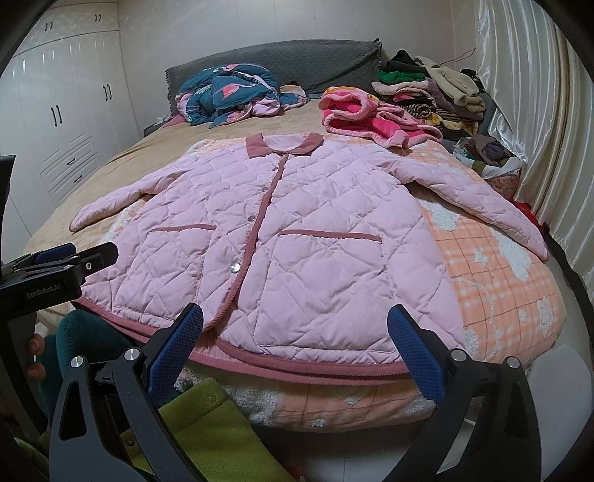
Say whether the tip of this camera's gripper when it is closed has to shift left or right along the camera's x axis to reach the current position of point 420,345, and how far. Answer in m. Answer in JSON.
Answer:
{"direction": "right", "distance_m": 0.049}

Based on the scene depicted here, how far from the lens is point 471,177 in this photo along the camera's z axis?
48.0 cm

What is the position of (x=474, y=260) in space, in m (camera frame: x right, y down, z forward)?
(0.285, 0.028, 0.280)

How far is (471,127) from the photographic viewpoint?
1238 mm

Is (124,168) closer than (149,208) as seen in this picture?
No

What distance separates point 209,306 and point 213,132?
109.2 centimetres

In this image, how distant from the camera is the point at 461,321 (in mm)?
188

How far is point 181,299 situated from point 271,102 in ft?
4.02

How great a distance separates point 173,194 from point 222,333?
35.7cm

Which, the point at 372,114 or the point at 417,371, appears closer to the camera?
the point at 417,371

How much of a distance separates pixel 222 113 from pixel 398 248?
4.408ft

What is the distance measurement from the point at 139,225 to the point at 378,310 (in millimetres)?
431

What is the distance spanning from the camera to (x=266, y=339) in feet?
0.71

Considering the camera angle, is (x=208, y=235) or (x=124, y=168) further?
(x=124, y=168)

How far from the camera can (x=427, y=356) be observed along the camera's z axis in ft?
0.22

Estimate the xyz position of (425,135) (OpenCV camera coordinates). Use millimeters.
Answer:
(515, -429, 721)

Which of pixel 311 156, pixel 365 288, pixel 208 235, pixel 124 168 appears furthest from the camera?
pixel 124 168

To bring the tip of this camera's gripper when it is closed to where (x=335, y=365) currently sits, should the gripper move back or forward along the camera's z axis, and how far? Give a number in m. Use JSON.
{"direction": "forward", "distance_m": 0.069}

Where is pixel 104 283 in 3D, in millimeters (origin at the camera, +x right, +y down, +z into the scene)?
(-308, 64, 266)

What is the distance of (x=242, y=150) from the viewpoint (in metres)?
0.61

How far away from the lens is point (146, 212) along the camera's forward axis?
1.316 feet

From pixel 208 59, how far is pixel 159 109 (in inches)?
36.56

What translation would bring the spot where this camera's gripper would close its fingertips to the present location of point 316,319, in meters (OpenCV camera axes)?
(0.020, 0.040, 0.092)

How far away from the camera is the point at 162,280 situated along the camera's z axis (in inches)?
10.63

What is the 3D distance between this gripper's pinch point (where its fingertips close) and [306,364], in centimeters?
11.0

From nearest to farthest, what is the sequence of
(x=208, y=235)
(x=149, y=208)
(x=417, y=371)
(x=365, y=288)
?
(x=417, y=371)
(x=365, y=288)
(x=208, y=235)
(x=149, y=208)

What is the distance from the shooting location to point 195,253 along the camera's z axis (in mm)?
300
